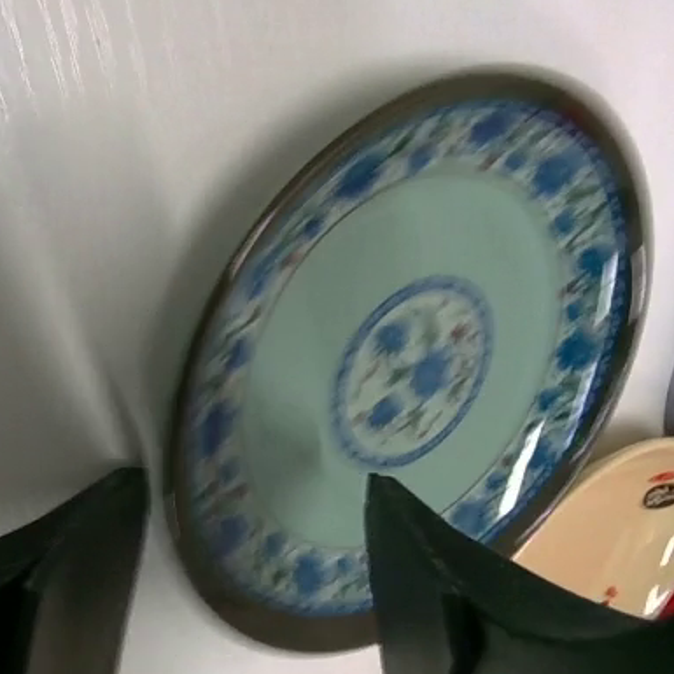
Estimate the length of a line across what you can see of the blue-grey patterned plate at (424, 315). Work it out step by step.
Physical span: about 14.2 cm
Edge pixels: (275, 609), (552, 88)
Span in the image = sqrt((552 - 275)^2 + (609 - 88)^2) = 590 px
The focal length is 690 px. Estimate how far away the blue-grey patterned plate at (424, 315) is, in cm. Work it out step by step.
Distance from the camera = focal length * physical span / span in the image = 690 * 14.2 / 590 = 16.6 cm
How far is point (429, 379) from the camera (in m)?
0.180
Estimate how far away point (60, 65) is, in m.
0.109
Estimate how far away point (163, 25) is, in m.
0.114
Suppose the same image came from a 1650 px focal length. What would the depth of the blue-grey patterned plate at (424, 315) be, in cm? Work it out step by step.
Distance from the camera = focal length * physical span / span in the image = 1650 * 14.2 / 590 = 39.7 cm
